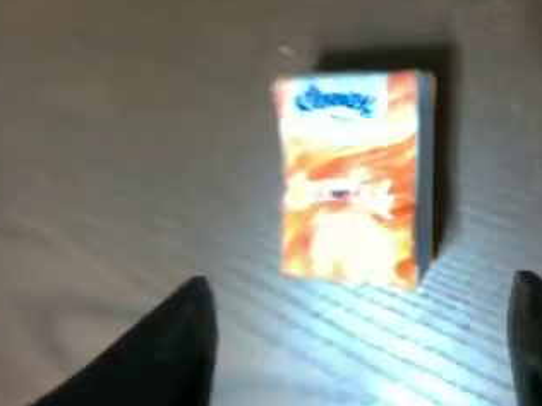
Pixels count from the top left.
grip width for the orange packet at (354, 117) (cm):
5.2
the orange packet at (354, 117) length (cm):
7.3
the orange packet at (354, 117) observed depth (cm):
18.9
